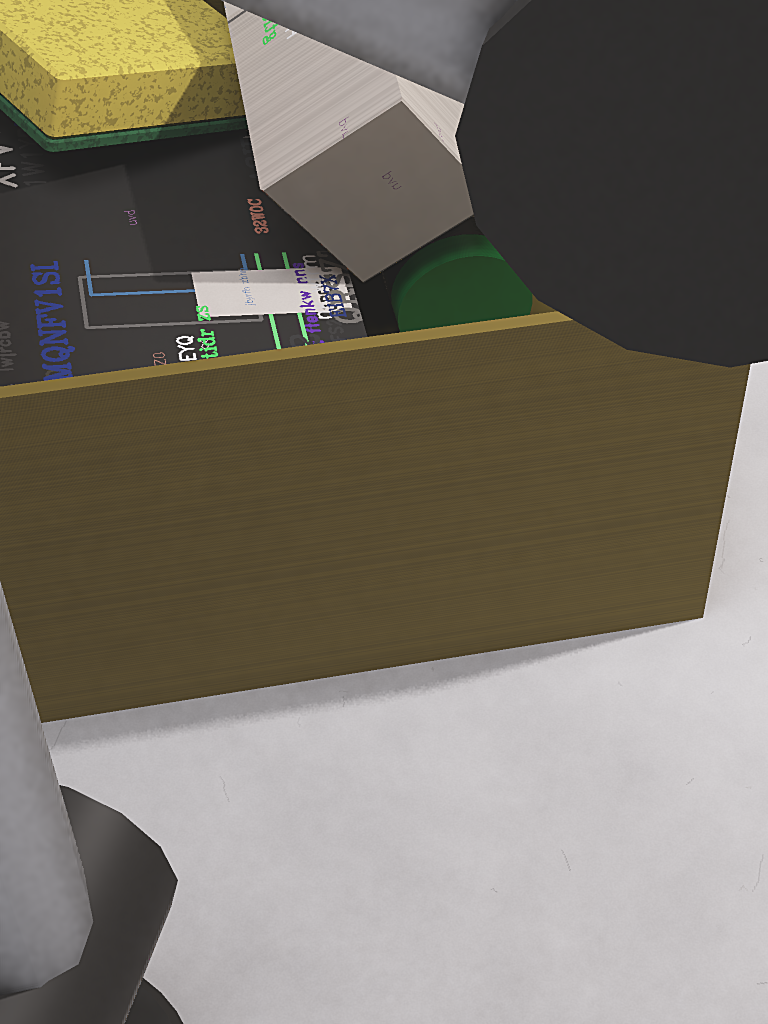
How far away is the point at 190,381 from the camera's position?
0.62 meters

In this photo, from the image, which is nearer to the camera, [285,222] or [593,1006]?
[593,1006]

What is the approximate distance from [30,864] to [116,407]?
0.19 m

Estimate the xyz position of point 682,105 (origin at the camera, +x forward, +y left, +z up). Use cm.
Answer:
(27.4, -4.3, 5.8)

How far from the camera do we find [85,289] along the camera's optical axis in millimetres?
796

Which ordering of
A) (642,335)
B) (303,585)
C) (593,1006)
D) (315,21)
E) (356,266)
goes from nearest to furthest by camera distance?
1. (315,21)
2. (642,335)
3. (593,1006)
4. (303,585)
5. (356,266)

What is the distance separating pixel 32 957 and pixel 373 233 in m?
0.39

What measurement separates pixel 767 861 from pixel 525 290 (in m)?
0.28

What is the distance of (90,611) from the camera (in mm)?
693

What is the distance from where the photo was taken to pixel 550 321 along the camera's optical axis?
634mm

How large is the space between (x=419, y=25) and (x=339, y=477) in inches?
15.44

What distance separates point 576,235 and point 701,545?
45.2 cm

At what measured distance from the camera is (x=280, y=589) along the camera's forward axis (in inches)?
27.74

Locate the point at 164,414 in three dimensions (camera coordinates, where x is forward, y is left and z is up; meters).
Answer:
(0.629, 0.072, 0.032)

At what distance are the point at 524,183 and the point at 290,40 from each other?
53.1cm

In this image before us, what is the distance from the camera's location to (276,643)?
727mm

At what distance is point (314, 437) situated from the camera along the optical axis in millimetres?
651

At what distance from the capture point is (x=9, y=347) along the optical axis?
0.77m

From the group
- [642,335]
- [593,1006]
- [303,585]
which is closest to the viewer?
[642,335]

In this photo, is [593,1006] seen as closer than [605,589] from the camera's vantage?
Yes

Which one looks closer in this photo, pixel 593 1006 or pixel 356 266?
pixel 593 1006

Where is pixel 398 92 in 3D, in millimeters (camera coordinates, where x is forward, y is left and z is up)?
(744, -6, 163)

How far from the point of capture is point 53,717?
73.3cm
